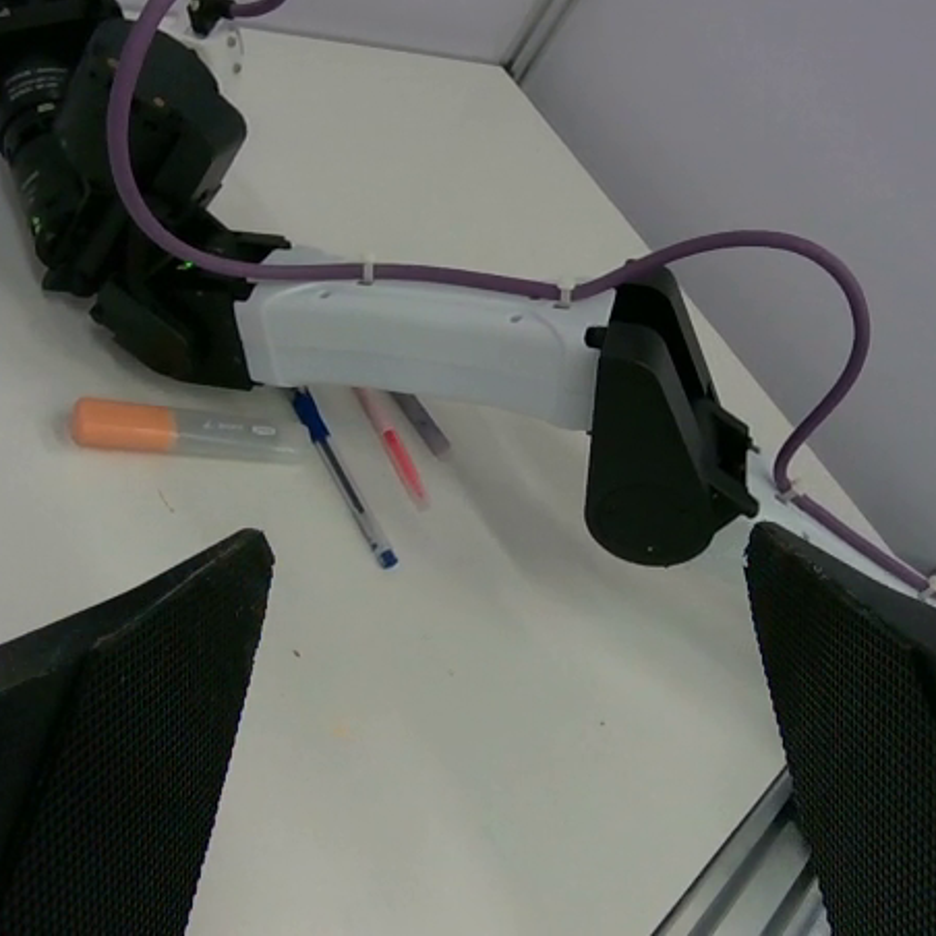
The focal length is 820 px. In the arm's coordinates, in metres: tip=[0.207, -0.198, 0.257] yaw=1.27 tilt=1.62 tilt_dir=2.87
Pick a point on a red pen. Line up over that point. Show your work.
Red pen: pixel (390, 433)
Spot straight below the gripper: (169, 875)
Offset right in the image ≈ 0.059 m
Offset up in the image ≈ 0.251 m
Image right, in the arm's axes = (cos(yaw), sin(yaw)) = (cos(1.27), sin(1.27)) = (0.296, 0.955)
Image up, in the arm's axes = (-sin(yaw), cos(yaw)) = (-0.955, 0.296)
Move = offset right × image right + offset up × image up = 0.059 × (0.296, 0.955) + 0.251 × (-0.955, 0.296) = (-0.222, 0.131) m
New position = tip + move = (0.207, -0.198) + (-0.222, 0.131) = (-0.015, -0.067) m
Length of the move = √((-0.222)² + 0.131²) = 0.258 m
Lined up already (within 0.02 m)? 0.258 ≥ 0.02, so no
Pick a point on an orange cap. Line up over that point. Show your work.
Orange cap: pixel (100, 423)
Spot straight below the gripper: (169, 875)
Offset right in the image ≈ -0.088 m
Offset up in the image ≈ 0.180 m
Image right, in the arm's axes = (cos(yaw), sin(yaw)) = (cos(1.27), sin(1.27)) = (0.296, 0.955)
Image up, in the arm's axes = (-sin(yaw), cos(yaw)) = (-0.955, 0.296)
Move = offset right × image right + offset up × image up = -0.088 × (0.296, 0.955) + 0.180 × (-0.955, 0.296) = (-0.198, -0.031) m
New position = tip + move = (0.207, -0.198) + (-0.198, -0.031) = (0.009, -0.229) m
Length of the move = √((-0.198)² + (-0.031)²) = 0.200 m
Lined up already (within 0.02 m)? 0.200 ≥ 0.02, so no
